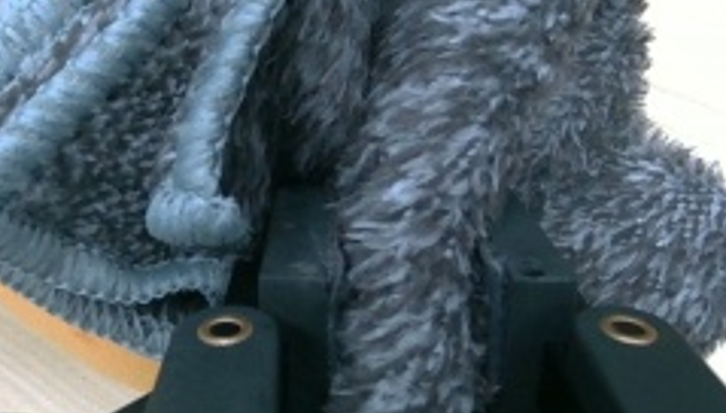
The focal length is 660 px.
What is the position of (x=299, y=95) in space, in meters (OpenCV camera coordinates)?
(-0.009, -0.015, 0.089)

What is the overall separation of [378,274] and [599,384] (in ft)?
0.090

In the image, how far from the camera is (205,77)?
0.080 metres

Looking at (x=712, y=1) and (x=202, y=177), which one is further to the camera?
(x=712, y=1)

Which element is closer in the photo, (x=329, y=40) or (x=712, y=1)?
(x=329, y=40)

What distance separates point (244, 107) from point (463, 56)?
30 mm

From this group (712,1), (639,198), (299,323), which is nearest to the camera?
(299,323)

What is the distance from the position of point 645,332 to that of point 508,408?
0.71 inches

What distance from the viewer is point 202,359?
0.065m

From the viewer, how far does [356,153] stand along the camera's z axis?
0.090m

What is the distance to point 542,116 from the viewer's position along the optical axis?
101 millimetres

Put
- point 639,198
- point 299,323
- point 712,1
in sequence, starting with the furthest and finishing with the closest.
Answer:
point 712,1, point 639,198, point 299,323

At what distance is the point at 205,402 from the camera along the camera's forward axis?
5.9cm

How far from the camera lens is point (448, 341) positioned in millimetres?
79

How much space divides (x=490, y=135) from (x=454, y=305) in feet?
0.074

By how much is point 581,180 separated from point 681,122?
12.1cm

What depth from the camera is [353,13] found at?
0.090m

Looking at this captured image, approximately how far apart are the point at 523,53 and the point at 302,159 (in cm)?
3.3

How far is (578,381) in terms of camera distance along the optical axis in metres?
0.069

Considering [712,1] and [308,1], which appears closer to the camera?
[308,1]

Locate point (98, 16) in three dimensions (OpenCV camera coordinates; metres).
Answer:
(-0.032, -0.023, 0.077)

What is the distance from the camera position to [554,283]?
0.076 meters

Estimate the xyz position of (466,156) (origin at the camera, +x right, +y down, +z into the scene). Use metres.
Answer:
(0.013, -0.006, 0.084)
